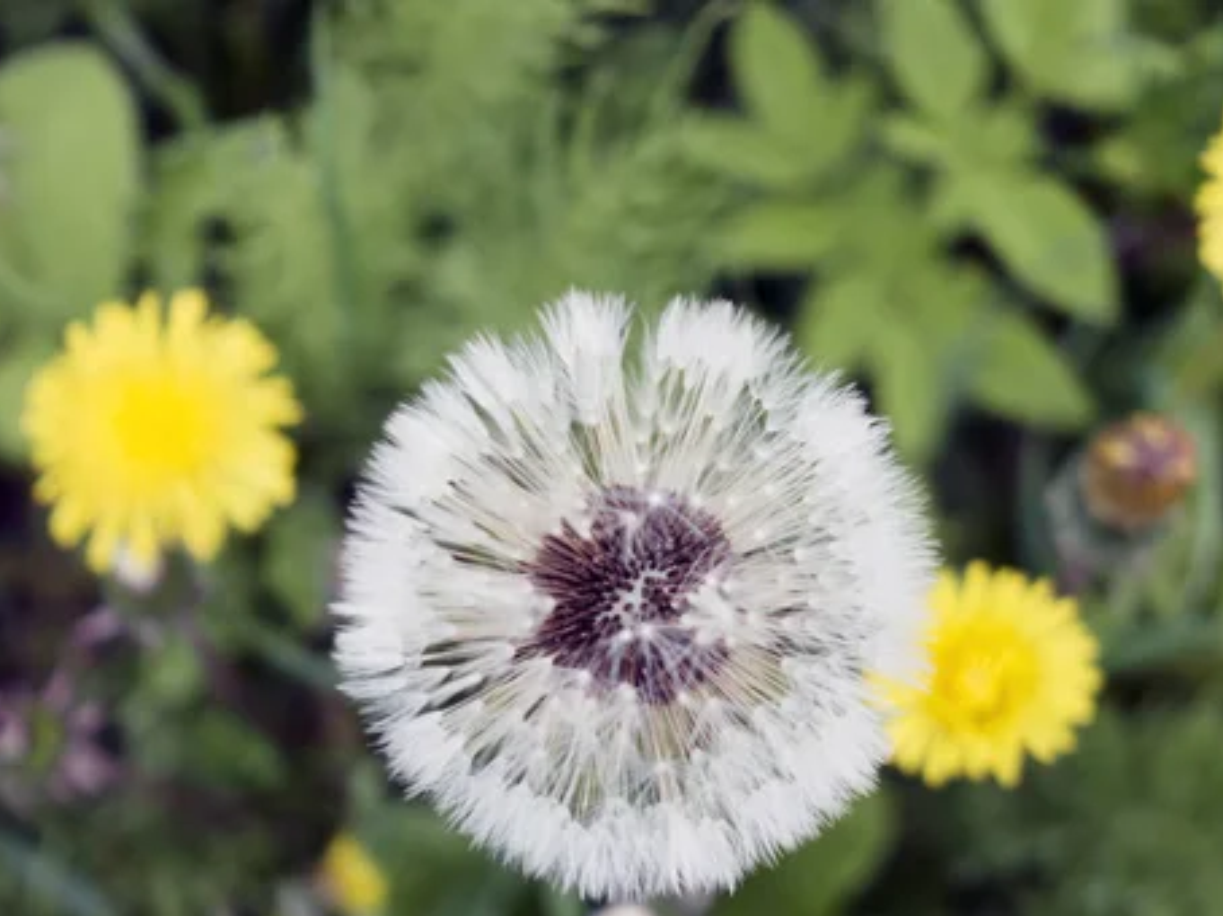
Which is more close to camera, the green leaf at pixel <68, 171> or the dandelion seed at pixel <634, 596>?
The dandelion seed
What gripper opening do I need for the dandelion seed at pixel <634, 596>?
0.045 m
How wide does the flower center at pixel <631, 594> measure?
0.015 m
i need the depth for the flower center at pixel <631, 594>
0.171 m
